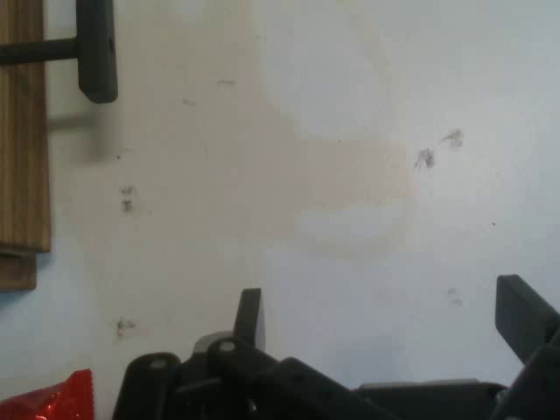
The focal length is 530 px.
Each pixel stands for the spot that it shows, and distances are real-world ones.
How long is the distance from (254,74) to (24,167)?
14.0 centimetres

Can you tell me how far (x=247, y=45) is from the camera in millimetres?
327

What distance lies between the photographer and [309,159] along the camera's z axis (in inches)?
12.37

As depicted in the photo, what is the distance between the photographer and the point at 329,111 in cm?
31.9

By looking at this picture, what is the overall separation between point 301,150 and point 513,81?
0.133 metres

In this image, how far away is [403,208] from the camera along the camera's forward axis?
1.011 ft

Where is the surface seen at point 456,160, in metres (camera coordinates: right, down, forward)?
(0.103, -0.029, 0.312)

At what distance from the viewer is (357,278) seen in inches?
11.90

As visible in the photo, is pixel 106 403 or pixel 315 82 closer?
pixel 106 403

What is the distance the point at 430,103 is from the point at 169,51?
0.162 metres

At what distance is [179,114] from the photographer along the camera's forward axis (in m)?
0.321

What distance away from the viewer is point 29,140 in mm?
297

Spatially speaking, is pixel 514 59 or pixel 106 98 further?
pixel 514 59

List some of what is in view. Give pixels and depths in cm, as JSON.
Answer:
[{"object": "handle", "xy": [92, 49], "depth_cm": 26.2}, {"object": "red packet", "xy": [57, 402], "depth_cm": 27.1}, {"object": "stain", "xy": [350, 202], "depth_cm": 30.9}]

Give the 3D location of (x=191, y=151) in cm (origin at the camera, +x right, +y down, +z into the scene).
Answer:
(-5.3, -3.5, 31.7)

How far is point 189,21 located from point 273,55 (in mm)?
57

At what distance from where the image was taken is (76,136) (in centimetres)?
32.0

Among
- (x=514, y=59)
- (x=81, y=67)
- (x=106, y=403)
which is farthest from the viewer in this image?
(x=514, y=59)
